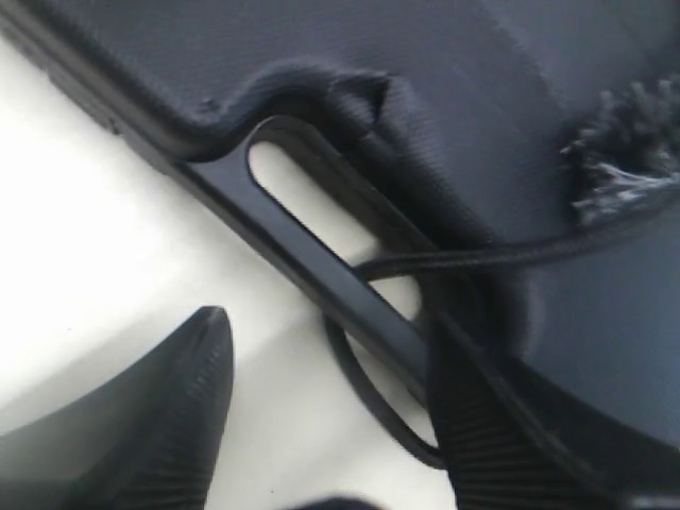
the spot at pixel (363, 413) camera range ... 20.4 cm
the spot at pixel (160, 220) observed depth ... 18.3 cm
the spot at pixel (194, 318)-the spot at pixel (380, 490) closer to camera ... the spot at pixel (194, 318)
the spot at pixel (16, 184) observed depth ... 16.9 cm
